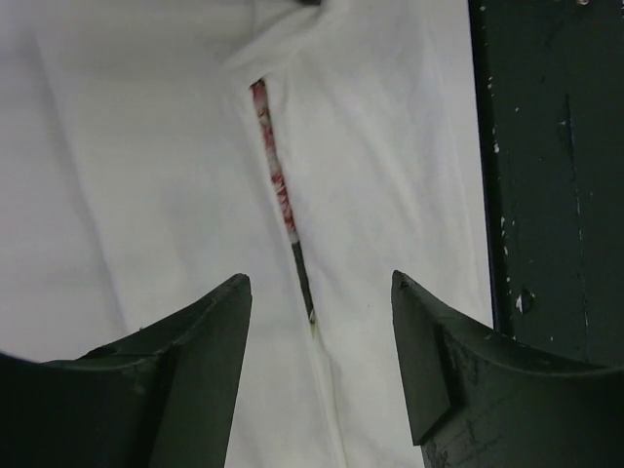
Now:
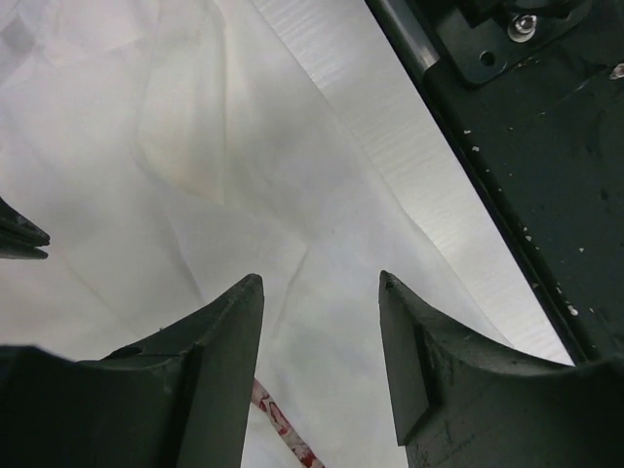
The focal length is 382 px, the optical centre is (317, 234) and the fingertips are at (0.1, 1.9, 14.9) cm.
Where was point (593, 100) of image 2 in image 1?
[561, 10]
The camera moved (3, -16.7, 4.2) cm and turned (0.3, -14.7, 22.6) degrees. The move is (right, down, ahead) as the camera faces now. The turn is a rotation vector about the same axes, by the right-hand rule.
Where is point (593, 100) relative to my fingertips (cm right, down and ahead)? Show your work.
In image 1: (561, 10)
Lens distortion: small
With the camera's turn undone = (561, 10) rotated by (-0.3, 14.7, -22.6) degrees = (587, -142)
Disparity in y = -142 − 100 = -242 px
Pixels from centre = -142 − 234 = -376 px
Depth = (focal length × move down − pixels from centre × move ahead) / disparity = (382 × (-16.7) − (-376) × 4.2) / (-242) = (-6379.4 − (-1579.2)) / (-242) = -4800.2 / (-242) = 19.8 cm
Right of the camera ≈ 14.5 cm
Down from the camera ≈ -7.0 cm
From the fingertips = (right, down, depth) − fingertips = (14.5, -7.0, 19.8) − (0.1, 1.9, 14.9) = (14.4, -8.9, 4.9) cm
Would closing now pinch that exact spot? no
